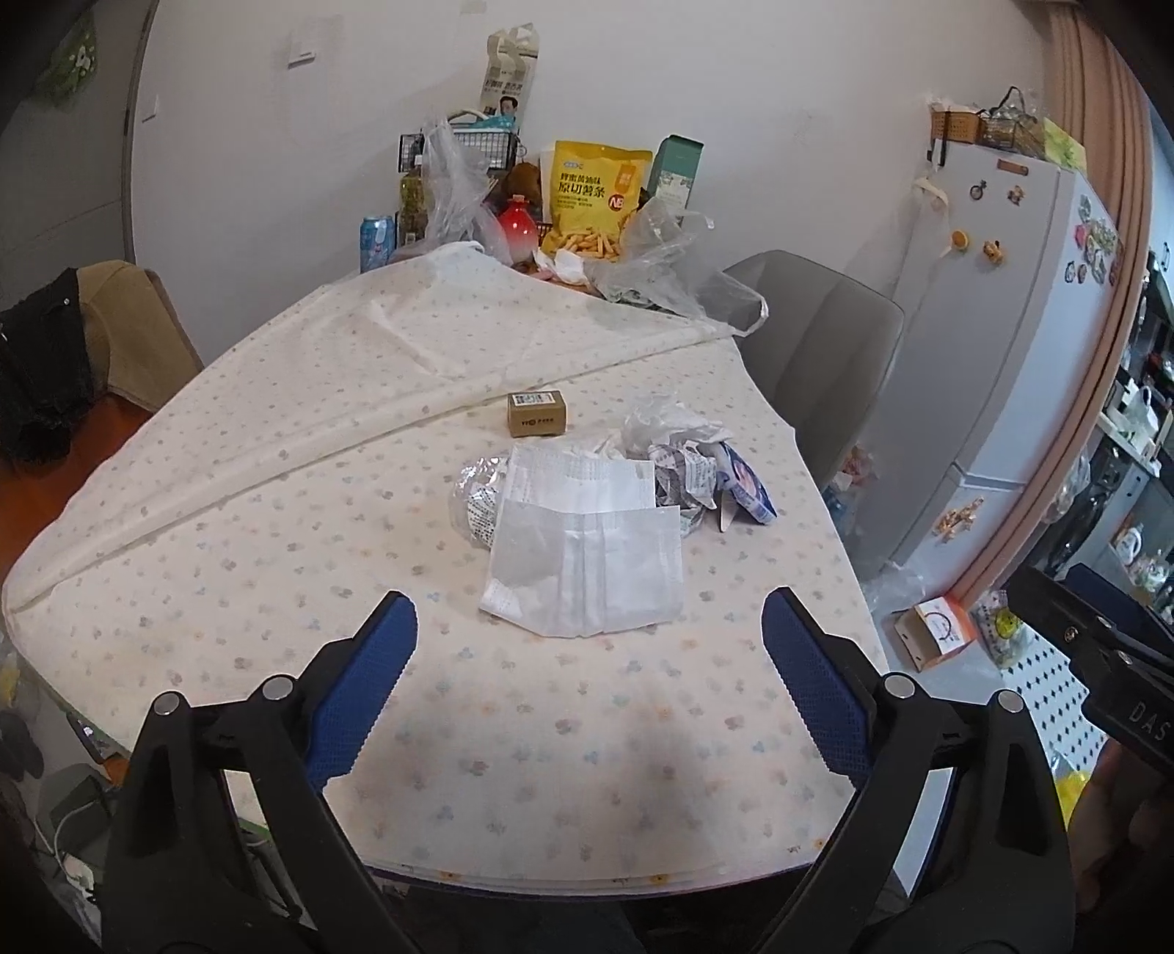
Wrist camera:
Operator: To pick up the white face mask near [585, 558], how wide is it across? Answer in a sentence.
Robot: A grasp on the white face mask near [585, 558] requires a jaw opening of about 10.0 cm.
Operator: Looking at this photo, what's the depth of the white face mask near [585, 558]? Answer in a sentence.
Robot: The white face mask near [585, 558] is at a depth of 22.8 cm.
